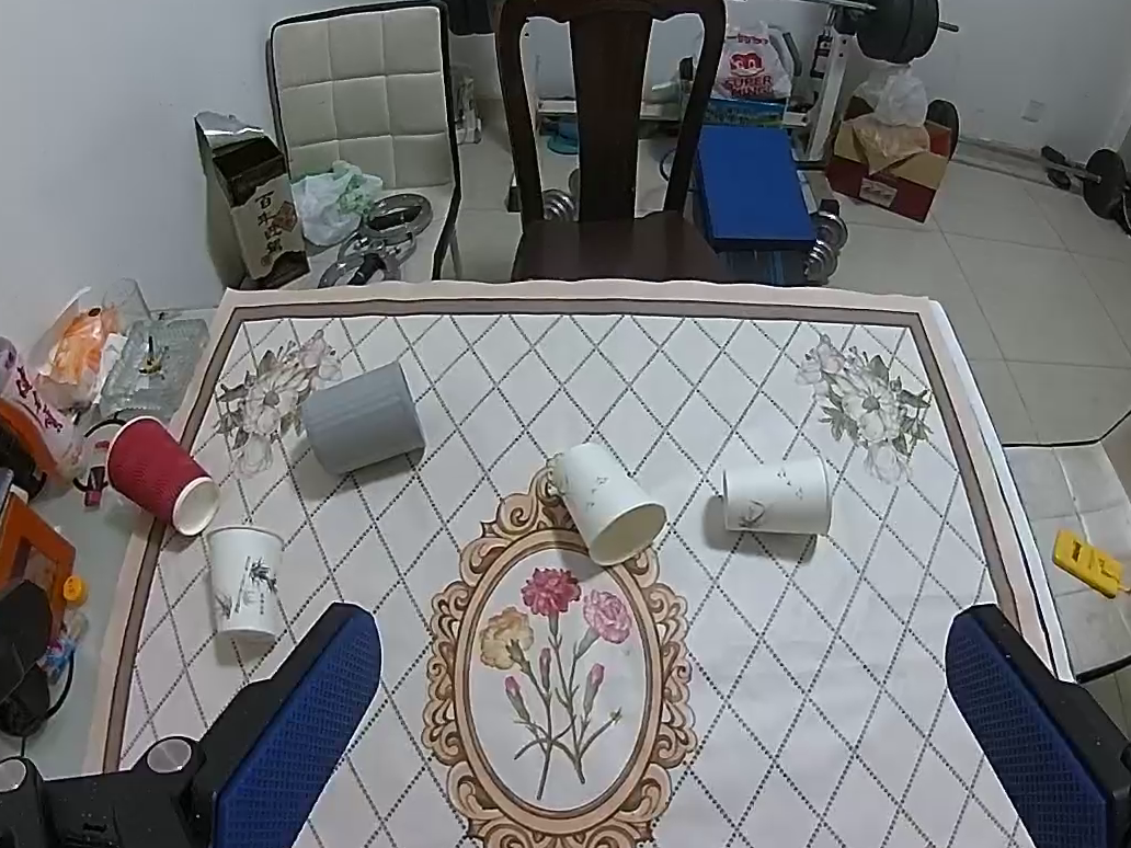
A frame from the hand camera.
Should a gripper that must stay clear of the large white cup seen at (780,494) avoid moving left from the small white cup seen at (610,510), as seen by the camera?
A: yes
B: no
B
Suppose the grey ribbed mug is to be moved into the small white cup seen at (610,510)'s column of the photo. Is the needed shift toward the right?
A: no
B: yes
B
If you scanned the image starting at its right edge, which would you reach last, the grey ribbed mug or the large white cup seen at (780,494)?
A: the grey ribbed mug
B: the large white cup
A
